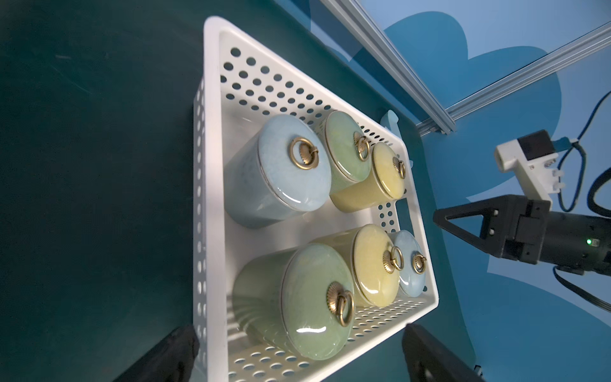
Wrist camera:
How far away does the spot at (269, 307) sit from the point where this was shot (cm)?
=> 14.6 cm
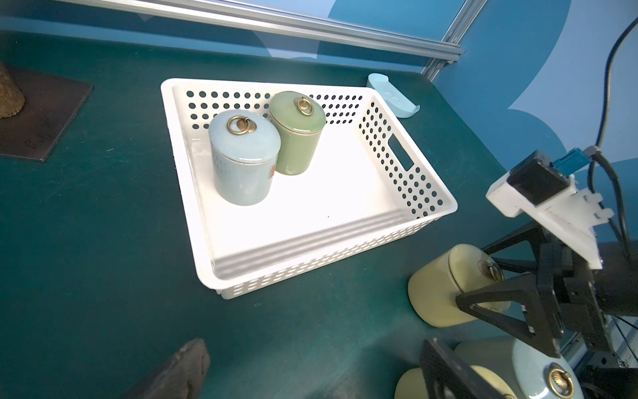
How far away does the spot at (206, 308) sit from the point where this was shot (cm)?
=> 23.5 cm
